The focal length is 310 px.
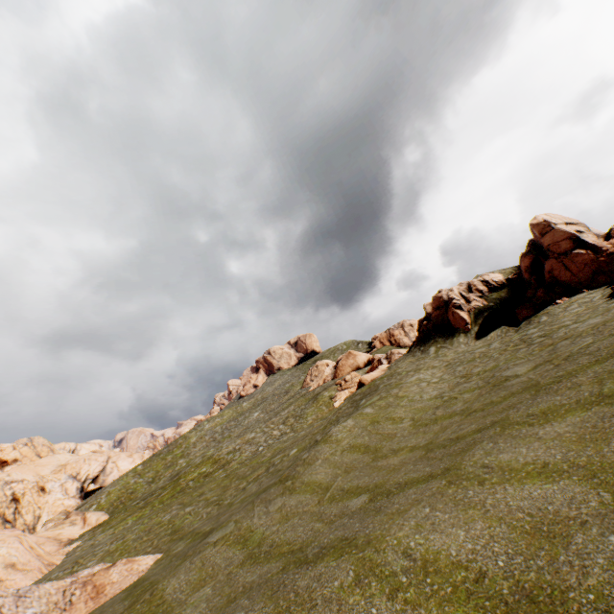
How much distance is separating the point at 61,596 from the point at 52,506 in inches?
2742

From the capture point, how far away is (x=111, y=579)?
1467 centimetres

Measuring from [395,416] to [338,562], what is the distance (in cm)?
1247

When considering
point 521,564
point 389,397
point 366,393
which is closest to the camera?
point 521,564

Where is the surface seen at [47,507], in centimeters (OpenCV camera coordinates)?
(-5233, 4053, 6191)

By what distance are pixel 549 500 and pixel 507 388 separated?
9408mm

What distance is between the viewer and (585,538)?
13.7ft

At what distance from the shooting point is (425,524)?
19.4ft

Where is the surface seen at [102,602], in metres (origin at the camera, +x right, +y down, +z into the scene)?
(-8.92, 12.89, 13.38)

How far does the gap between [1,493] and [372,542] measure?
82.6m

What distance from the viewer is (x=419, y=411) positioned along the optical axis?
56.3 feet

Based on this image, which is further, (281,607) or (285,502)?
(285,502)

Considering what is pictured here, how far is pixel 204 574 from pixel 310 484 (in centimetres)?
501

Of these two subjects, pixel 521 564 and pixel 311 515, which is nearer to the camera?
pixel 521 564

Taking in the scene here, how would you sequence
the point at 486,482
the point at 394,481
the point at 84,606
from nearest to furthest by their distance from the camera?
the point at 486,482 < the point at 394,481 < the point at 84,606

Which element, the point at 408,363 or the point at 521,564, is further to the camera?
the point at 408,363

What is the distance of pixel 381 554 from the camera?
551cm

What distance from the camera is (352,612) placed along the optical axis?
179 inches

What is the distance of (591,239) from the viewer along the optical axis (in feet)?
80.0

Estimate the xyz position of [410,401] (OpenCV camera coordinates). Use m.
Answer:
(6.46, 5.92, 19.22)

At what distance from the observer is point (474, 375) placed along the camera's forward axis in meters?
19.1

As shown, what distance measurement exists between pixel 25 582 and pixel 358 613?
36380 mm

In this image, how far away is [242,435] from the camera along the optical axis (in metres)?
62.3
